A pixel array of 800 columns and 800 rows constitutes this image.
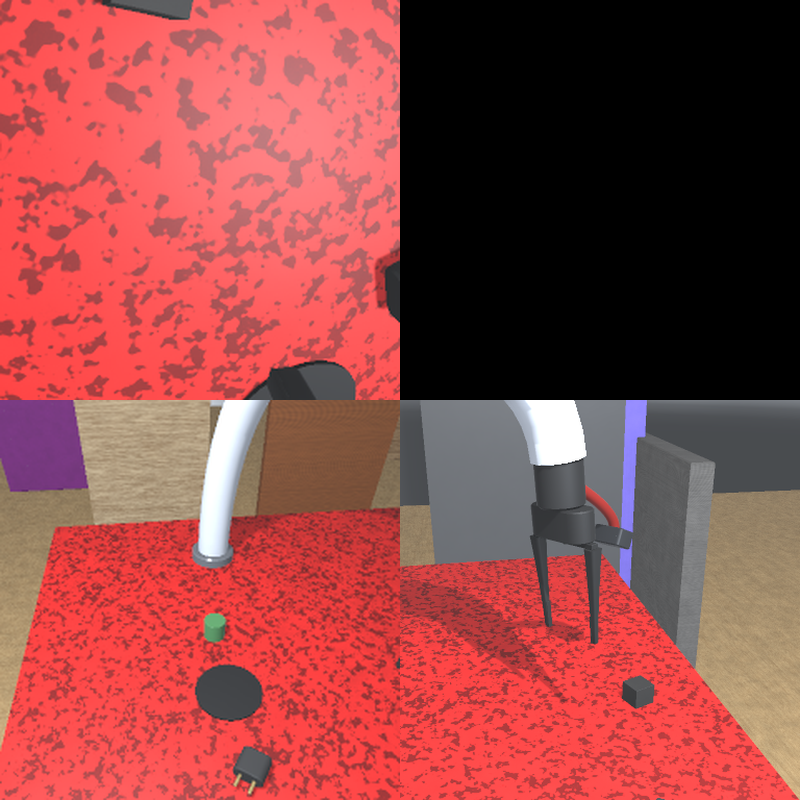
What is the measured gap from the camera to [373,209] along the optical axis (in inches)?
11.27

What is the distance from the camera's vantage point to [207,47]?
0.22 metres

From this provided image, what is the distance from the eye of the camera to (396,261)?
308 millimetres

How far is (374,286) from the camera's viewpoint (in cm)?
31.0

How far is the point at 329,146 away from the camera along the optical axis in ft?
0.86

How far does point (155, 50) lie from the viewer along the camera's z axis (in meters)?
0.22

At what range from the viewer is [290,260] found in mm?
281

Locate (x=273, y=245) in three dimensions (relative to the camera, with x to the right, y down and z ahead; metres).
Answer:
(0.041, 0.025, 0.274)

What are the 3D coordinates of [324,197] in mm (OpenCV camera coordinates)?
(70, -2, 273)

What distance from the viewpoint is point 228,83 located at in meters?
0.23

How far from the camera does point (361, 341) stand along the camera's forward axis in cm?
32.6
